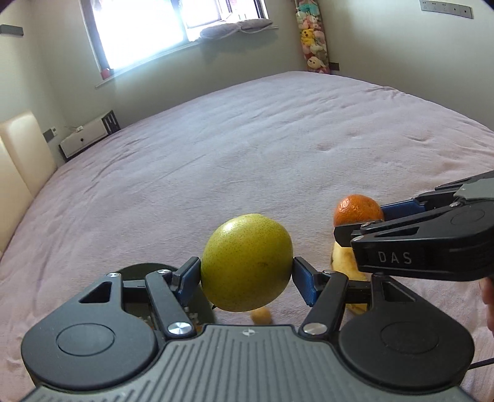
Query: For reaching the orange seen at (x=355, y=208), does the small round tan fruit seen at (x=261, y=316) go up or down in the picture?
Options: up | down
Result: up
Query: Horizontal direction for moving the small round tan fruit seen at (x=261, y=316) to the orange seen at (x=355, y=208)? (left/right)
Options: right | left
Result: right
Query: Considering the gripper fingers open to 1 inch, is the yellow-green round fruit seen at (x=247, y=256) too wide to fit between them?
Options: Yes | No
Result: Yes
Query: To be at the yellow-green round fruit seen at (x=247, y=256), must the small round tan fruit seen at (x=261, y=316) go farther from the camera or closer to it?
Options: closer | farther
Result: closer
Query: The yellow-green round fruit seen at (x=247, y=256) doesn't move. Which way, right or left, does the orange seen at (x=355, y=208) need to travel in the image to reach it?
Options: left | right
Result: left
